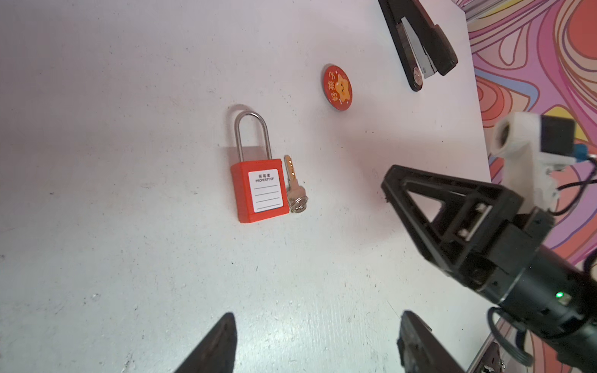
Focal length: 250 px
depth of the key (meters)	0.25
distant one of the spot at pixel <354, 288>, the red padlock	spot at pixel <354, 288>
